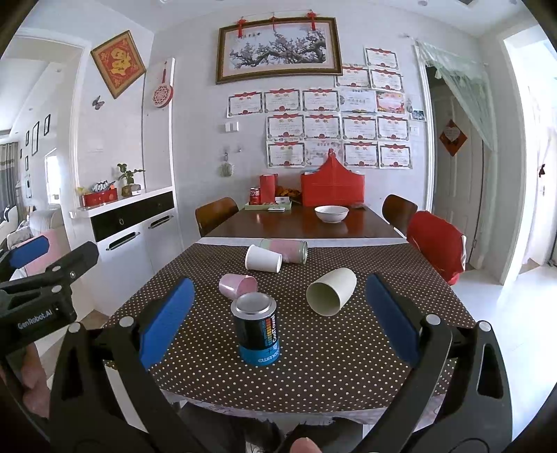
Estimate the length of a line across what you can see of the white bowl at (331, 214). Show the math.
Physical span ≈ 15.0 cm
Opposite edges: (316, 214), (347, 214)
Span in the image = 347 − 316 = 31 px
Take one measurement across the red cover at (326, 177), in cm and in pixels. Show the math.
Physical span ≈ 41.4 cm
Opposite edges: (300, 179), (364, 176)
Span in the image = √((364 − 300)² + (179 − 176)²) = 64 px
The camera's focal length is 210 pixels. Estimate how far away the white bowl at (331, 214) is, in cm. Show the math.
Depth = focal length × physical span ÷ span in the image = 210 × 15.0 ÷ 31 = 101.6 cm
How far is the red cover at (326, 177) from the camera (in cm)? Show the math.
Depth = focal length × physical span ÷ span in the image = 210 × 41.4 ÷ 64 = 135.8 cm
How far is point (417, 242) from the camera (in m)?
0.815
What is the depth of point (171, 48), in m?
1.371
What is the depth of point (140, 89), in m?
1.434
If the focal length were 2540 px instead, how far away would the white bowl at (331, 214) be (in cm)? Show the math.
Depth = focal length × physical span ÷ span in the image = 2540 × 15.0 ÷ 31 = 1229.0 cm
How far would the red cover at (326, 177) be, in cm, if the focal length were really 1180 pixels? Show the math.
Depth = focal length × physical span ÷ span in the image = 1180 × 41.4 ÷ 64 = 763.3 cm
